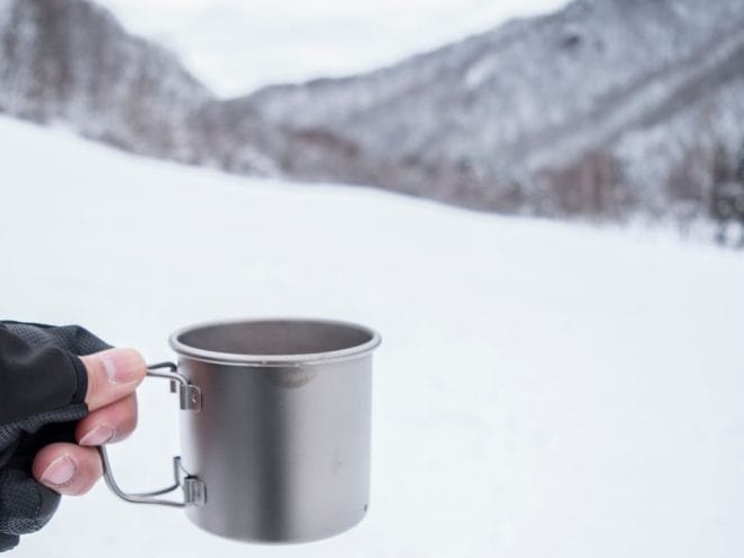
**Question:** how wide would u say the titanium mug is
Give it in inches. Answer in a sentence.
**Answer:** The real width of the titanium mug is roughly 3.7 inches.

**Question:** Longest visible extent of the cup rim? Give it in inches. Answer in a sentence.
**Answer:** In real life, the cup rim is about 3.2 inches long.

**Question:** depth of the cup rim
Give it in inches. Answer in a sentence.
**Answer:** Along the camera's viewing axis, the cup rim is 15.2 inches out.

